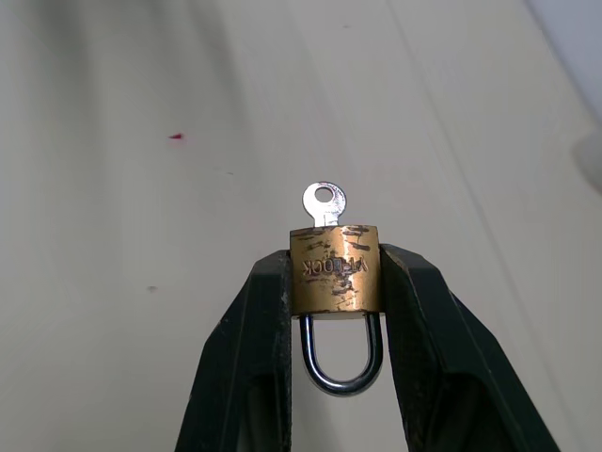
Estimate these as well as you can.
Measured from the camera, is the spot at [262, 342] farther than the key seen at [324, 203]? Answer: No
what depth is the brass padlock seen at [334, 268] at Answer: Approx. 0.089 m
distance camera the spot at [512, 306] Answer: Approx. 0.245 m
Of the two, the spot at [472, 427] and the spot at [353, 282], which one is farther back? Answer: The spot at [353, 282]
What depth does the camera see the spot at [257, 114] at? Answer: Approx. 0.239 m
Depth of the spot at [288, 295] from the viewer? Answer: Approx. 0.082 m
